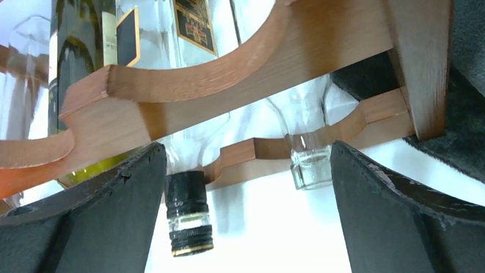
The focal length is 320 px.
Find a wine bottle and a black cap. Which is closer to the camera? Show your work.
Wine bottle: pixel (83, 24), depth: about 30.0 cm
Black cap: pixel (185, 183), depth: about 21.8 cm
Compare the depths: 21.8 < 30.0
Closer: black cap
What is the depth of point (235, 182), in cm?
24.1
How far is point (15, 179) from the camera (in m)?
0.16
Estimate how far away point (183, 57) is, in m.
0.23
